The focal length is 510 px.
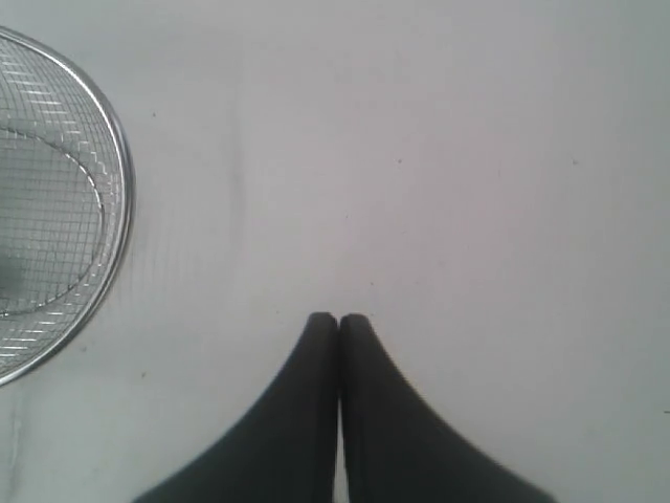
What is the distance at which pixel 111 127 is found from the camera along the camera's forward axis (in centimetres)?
27.0

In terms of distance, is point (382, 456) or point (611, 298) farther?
point (611, 298)

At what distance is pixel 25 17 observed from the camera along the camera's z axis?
0.363 meters

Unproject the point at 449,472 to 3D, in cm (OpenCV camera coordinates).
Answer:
(1.4, 2.9, 6.2)

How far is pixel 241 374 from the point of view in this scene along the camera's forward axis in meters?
0.313

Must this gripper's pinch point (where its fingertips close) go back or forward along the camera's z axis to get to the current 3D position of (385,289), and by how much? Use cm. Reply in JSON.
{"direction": "forward", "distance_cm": 19.2}

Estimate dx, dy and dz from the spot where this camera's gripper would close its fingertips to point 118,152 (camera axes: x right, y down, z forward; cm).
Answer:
(-11.2, -7.3, 14.7)

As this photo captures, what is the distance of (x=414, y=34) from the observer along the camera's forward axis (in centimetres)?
33.5

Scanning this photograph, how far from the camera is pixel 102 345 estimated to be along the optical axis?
323 millimetres

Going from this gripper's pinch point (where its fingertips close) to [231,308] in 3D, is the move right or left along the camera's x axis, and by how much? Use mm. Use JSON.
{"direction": "left", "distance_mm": 65}

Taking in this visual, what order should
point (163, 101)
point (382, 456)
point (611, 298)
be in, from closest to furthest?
point (382, 456)
point (611, 298)
point (163, 101)

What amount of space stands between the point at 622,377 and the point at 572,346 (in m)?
0.031

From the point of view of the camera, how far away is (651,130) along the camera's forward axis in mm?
312

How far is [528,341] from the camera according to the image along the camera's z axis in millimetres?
300

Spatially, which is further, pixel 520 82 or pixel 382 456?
pixel 520 82

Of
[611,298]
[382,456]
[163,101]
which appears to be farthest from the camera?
[163,101]

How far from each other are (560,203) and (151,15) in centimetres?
29.4

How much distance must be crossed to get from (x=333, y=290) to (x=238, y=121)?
127 mm

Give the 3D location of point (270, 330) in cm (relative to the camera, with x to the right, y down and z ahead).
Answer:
(-3.9, 6.2, 31.5)

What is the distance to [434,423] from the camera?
0.075 metres

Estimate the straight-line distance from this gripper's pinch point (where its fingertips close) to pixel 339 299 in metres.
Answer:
0.194

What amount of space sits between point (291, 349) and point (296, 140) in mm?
131

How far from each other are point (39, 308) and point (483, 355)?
271 millimetres

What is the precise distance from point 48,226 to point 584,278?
1.085 ft

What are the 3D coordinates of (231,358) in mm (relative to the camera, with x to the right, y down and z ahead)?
(-62, 79, 315)

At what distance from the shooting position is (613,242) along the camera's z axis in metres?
0.305
